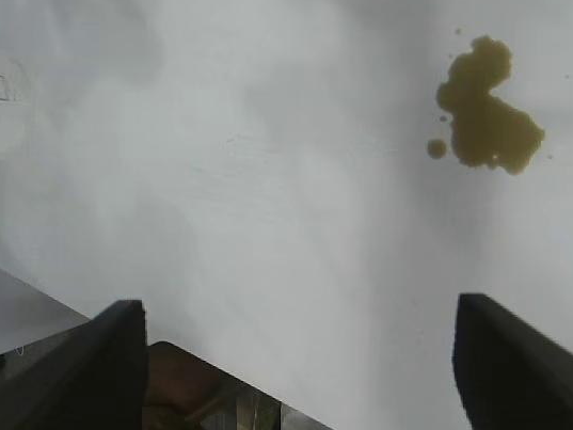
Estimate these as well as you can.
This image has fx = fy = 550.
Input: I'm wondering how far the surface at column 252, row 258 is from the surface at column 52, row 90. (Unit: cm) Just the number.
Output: 30
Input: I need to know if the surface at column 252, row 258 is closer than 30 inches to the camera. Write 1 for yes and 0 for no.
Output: 1
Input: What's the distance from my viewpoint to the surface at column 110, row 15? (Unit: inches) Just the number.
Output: 19
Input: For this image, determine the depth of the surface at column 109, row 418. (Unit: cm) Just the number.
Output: 10
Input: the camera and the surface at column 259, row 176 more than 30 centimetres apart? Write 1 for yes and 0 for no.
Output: 1
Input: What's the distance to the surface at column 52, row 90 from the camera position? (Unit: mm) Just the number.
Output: 563
